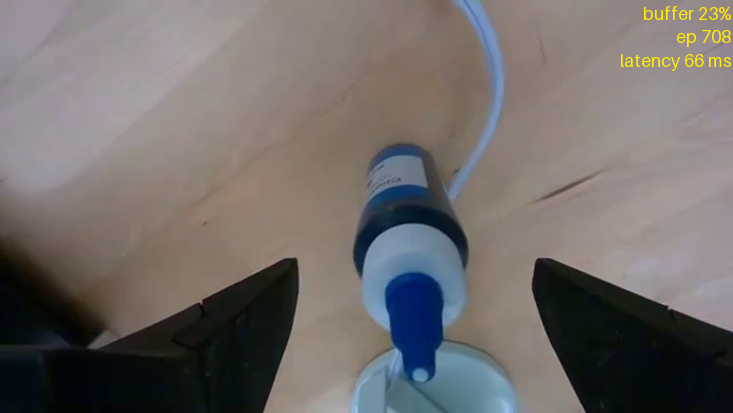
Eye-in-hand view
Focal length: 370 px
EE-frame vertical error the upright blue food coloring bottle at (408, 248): up 0.015 meters
